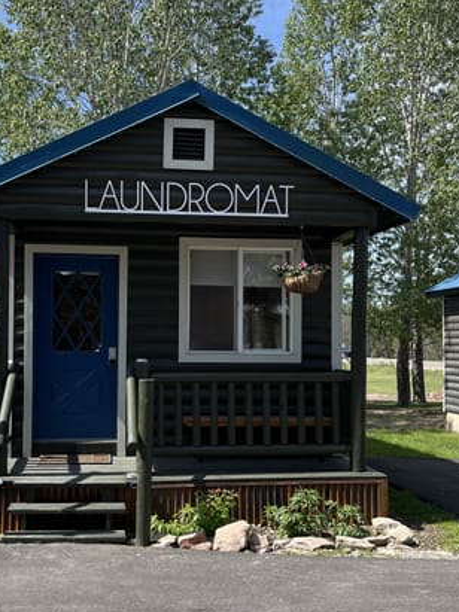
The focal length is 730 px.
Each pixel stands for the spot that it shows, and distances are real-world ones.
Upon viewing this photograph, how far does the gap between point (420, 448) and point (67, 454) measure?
747 centimetres

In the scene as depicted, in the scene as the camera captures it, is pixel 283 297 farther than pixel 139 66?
No

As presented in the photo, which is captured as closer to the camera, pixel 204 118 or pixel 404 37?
pixel 204 118

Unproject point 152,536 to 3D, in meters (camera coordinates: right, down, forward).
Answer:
(-0.70, 2.11, 6.58)

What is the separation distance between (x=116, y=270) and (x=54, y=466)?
2.41 m

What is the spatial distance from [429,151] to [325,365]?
14054 millimetres

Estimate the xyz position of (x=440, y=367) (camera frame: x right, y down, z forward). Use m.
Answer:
(14.06, 4.11, 49.74)

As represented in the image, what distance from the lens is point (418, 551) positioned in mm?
6744

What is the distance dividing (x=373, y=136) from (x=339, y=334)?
13689mm

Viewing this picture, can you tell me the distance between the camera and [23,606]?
4.73 metres

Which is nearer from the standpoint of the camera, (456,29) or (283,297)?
(283,297)

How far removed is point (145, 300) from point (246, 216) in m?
1.75

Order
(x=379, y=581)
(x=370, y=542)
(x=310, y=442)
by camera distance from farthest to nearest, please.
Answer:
(x=310, y=442), (x=370, y=542), (x=379, y=581)

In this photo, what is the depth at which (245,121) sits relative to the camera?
7.56 metres

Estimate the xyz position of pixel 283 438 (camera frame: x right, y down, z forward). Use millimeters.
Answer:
(568, 1396, 7690)

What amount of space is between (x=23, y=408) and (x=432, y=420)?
518 inches

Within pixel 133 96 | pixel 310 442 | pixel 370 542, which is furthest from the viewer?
pixel 133 96

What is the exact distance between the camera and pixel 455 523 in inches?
305

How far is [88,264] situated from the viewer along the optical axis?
847cm

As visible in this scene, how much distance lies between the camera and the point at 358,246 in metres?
7.79

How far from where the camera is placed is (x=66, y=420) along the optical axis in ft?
27.3

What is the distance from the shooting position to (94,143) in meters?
7.25

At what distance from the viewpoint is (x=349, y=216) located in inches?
303
